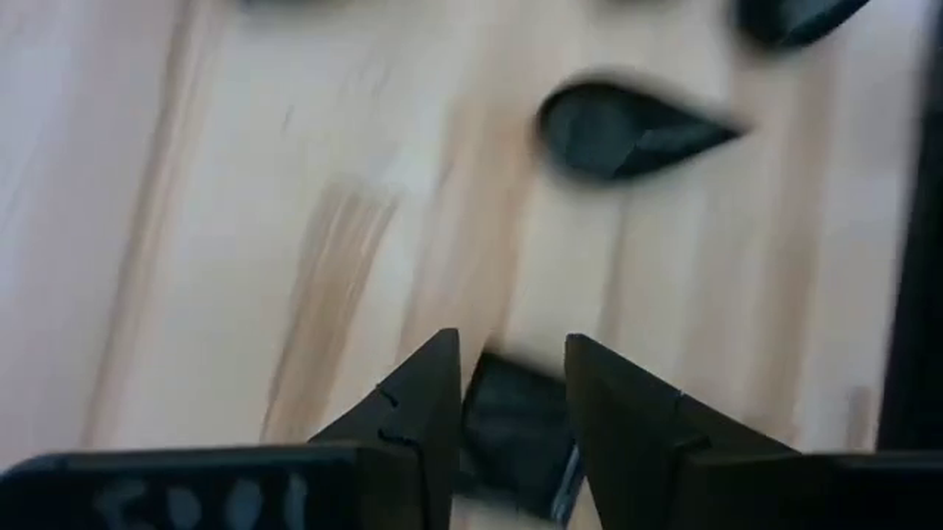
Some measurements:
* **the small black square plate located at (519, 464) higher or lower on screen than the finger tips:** Lower.
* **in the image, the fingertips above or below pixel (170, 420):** Above.
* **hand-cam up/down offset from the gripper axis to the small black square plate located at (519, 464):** Down by 0.086 meters.
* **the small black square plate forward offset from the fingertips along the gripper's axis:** 0.059 meters.
